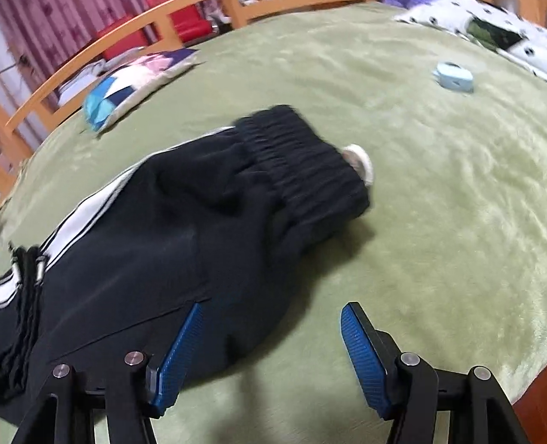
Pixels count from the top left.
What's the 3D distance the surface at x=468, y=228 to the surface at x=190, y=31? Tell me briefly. 189.5 cm
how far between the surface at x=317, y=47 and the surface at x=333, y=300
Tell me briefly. Somewhere around 56.8 cm.
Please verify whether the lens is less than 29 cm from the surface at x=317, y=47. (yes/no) No
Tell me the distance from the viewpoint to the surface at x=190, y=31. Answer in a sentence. The surface at x=190, y=31 sits about 137.2 cm away.
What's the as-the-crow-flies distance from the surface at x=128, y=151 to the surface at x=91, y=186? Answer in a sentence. That's roughly 8.7 cm.
